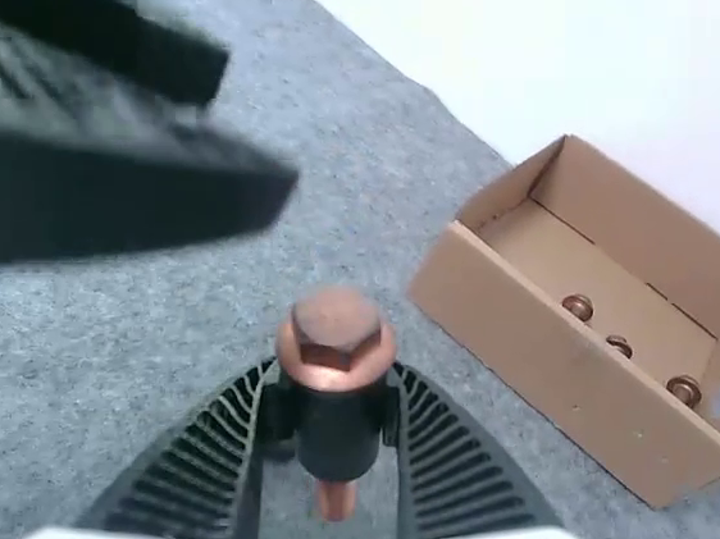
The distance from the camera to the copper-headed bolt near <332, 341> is 10.7 centimeters.
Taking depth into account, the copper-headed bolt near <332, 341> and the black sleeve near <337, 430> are 2.3 centimeters apart.
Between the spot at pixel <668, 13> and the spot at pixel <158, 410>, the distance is 42.3 centimeters.
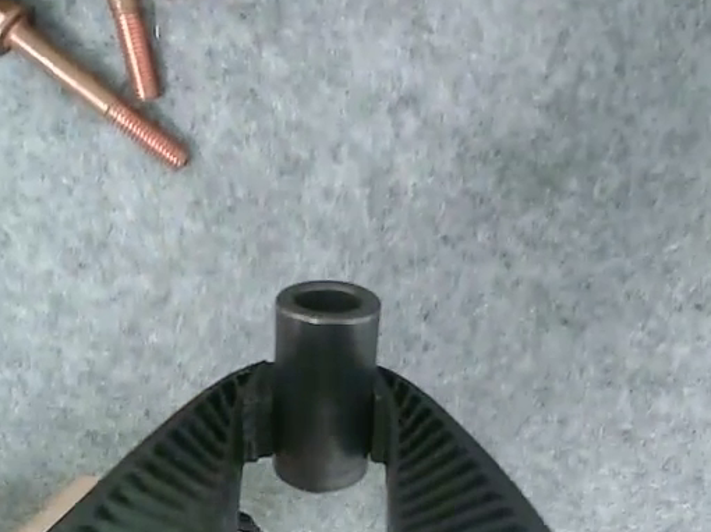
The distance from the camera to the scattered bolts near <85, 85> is 21.1 centimeters.
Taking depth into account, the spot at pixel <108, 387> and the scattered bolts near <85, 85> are 11.4 centimeters apart.
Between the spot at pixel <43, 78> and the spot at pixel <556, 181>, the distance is 18.8 centimeters.
